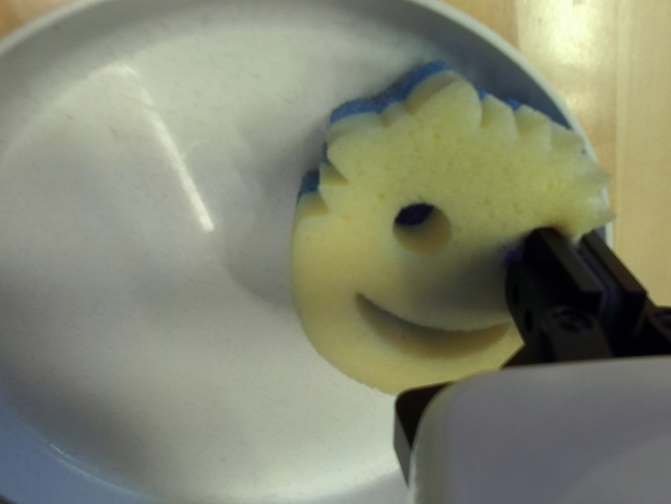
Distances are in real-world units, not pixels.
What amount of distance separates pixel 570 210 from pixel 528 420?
0.279 ft

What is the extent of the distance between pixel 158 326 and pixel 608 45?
192 mm

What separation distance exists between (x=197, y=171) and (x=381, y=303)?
0.074 m

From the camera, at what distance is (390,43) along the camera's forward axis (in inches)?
6.00

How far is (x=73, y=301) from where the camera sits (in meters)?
0.182

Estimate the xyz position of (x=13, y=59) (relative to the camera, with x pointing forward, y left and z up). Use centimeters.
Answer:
(13.3, 8.3, 5.0)

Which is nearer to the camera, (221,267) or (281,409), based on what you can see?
(221,267)

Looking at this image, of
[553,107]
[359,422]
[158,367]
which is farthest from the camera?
[359,422]

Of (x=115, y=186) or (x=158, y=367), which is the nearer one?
(x=115, y=186)

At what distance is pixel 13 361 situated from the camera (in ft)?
0.624

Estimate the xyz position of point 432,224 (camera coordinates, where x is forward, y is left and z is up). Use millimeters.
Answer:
(154, -31, 9)

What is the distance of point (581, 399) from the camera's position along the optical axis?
7.1 centimetres

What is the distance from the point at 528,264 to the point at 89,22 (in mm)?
136

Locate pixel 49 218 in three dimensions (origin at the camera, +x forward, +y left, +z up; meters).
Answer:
(0.166, 0.093, 0.011)

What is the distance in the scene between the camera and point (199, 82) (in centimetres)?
15.2

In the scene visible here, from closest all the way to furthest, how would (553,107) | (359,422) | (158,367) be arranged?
(553,107) < (158,367) < (359,422)

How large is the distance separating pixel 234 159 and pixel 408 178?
6.1 centimetres

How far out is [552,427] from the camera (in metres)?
0.067

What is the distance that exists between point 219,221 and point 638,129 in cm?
16.1

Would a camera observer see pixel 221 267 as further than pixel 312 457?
No

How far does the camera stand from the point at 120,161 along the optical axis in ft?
0.527

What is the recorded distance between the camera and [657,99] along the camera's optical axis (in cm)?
18.0

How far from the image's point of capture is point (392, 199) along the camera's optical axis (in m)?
0.141
